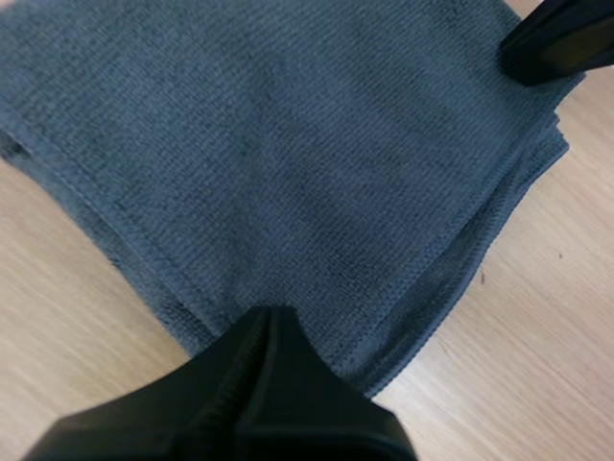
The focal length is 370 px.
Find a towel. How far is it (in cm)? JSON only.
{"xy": [289, 163], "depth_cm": 13.1}
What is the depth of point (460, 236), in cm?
14.4
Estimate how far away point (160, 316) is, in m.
0.122
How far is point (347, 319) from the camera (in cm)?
12.5
